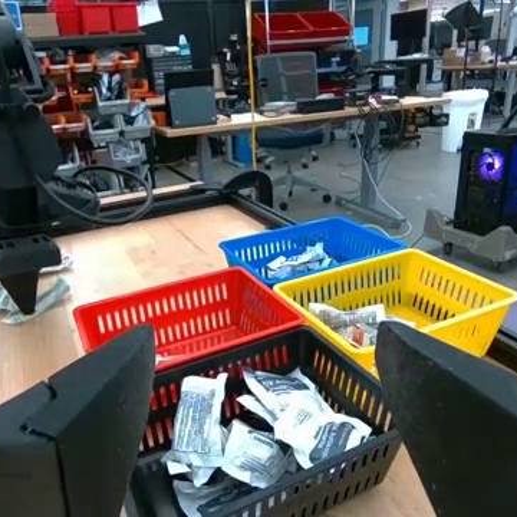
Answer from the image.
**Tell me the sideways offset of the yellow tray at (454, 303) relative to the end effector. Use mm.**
right 186

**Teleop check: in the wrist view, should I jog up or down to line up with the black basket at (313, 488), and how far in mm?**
down 136

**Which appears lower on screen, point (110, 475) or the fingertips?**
point (110, 475)

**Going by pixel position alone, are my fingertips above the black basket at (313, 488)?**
yes

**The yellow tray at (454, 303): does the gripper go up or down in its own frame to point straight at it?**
down

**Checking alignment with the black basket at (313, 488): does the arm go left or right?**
right

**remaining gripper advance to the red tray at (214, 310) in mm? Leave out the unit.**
285

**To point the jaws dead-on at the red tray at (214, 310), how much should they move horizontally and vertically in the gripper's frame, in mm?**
left 14 / down 133

